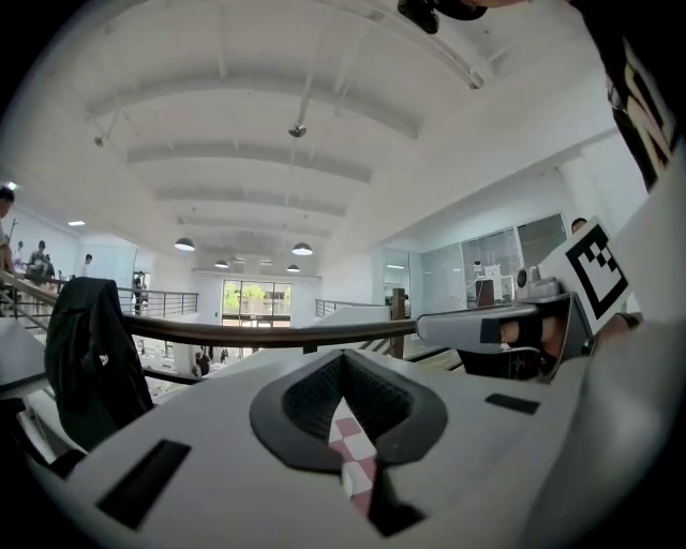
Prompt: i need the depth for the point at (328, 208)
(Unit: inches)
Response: approximately 174.6 inches

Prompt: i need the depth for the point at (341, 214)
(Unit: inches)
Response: approximately 178.3 inches

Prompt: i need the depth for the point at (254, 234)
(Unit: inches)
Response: approximately 202.5 inches

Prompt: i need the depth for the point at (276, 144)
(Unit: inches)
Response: approximately 95.5 inches

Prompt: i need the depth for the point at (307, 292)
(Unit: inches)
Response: approximately 247.0 inches

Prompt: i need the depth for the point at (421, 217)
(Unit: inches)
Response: approximately 81.5 inches

